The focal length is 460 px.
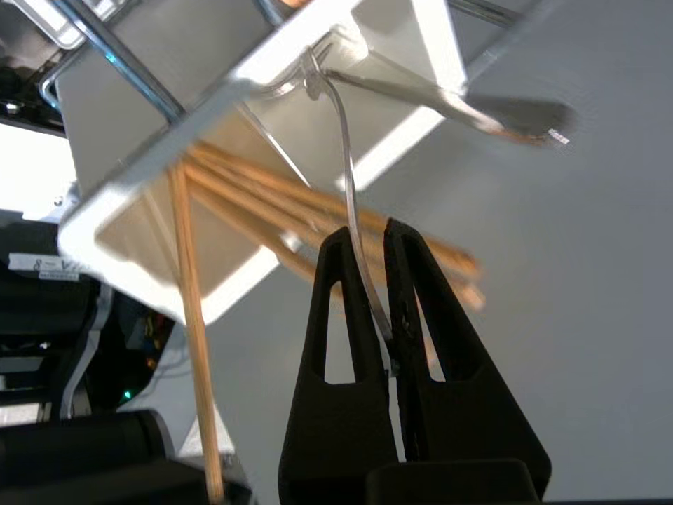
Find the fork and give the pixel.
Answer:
(348, 190)

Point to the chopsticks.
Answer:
(273,204)

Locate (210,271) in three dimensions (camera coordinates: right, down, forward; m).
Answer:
(-0.060, 0.009, 0.212)

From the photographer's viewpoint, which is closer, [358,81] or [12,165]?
[358,81]

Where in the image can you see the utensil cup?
(111, 210)

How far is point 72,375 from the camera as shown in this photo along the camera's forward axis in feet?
2.065

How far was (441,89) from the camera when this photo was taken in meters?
0.196

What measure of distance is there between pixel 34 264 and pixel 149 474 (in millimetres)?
284

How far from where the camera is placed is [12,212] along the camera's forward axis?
449mm

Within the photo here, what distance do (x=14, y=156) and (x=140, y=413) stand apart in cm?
27.7

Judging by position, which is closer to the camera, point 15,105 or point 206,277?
point 206,277

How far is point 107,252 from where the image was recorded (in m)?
0.163

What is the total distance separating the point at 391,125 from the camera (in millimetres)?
202

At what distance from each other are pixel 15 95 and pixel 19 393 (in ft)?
1.312

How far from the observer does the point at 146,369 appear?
0.687 meters

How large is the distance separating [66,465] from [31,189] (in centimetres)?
26.5

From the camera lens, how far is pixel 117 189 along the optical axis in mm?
161

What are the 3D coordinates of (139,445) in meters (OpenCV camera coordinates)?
(-0.185, 0.180, 0.415)

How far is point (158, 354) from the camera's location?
2.236 feet
